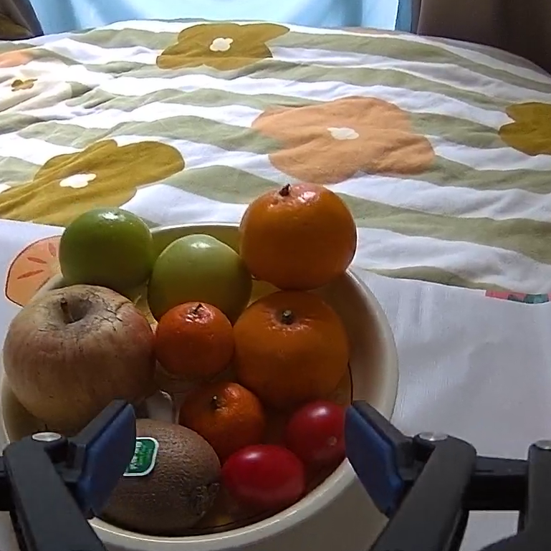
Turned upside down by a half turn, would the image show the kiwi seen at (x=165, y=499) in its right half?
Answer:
yes
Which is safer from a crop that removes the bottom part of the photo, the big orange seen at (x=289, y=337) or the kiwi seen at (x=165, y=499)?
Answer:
the big orange
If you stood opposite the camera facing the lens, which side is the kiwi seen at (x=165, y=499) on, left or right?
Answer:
right
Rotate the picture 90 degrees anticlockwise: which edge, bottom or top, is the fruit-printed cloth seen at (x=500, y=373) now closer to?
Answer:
top
